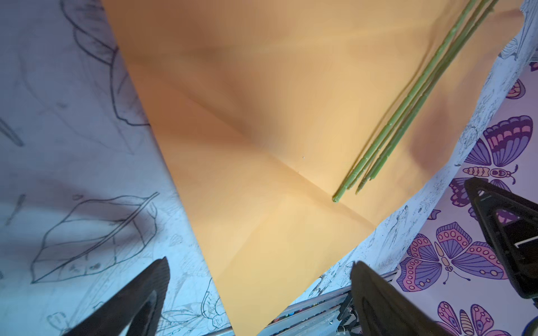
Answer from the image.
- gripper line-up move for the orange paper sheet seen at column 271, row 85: Right: 0.9 cm / up: 7.7 cm
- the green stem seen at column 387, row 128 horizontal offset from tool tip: Right: 13.9 cm
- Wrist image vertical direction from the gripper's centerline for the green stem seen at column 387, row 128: Up
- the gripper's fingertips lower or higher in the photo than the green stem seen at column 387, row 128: Lower
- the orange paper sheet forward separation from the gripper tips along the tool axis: 5.4 cm
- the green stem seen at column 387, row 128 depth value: 19.9 cm
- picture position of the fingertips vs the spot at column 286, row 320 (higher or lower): Higher
